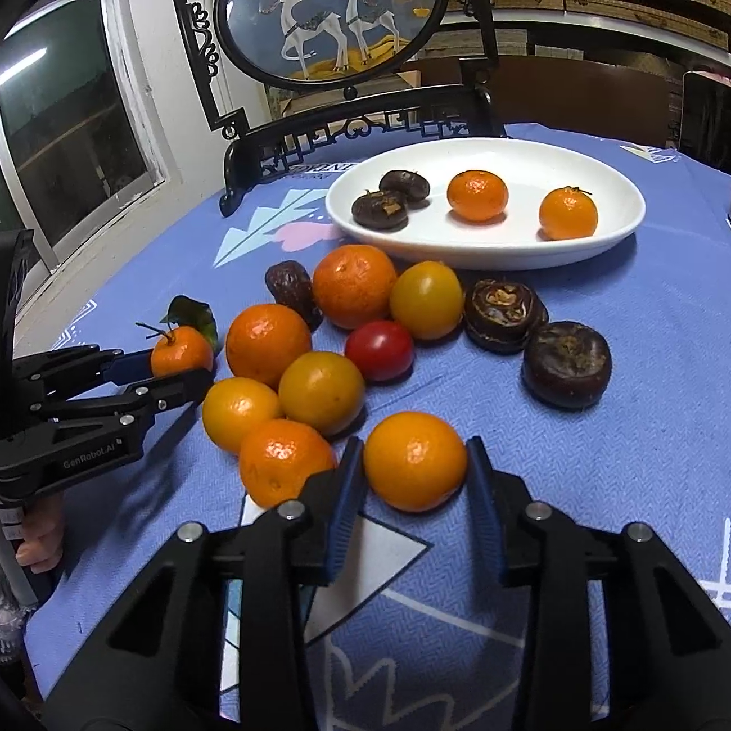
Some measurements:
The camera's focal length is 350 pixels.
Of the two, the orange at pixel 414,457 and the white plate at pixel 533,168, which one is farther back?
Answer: the white plate
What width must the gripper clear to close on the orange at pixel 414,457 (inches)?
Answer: 1.4 inches
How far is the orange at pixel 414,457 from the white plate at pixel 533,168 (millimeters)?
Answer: 322 millimeters
